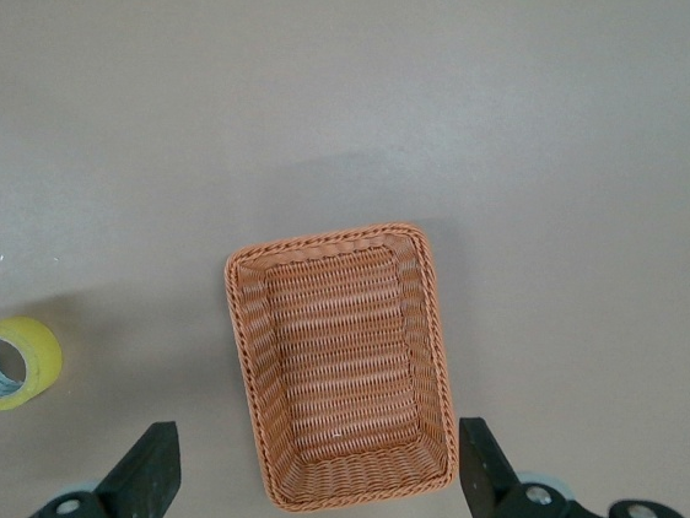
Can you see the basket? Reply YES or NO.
YES

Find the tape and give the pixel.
column 6, row 363

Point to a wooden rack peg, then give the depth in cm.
Can't see any wooden rack peg

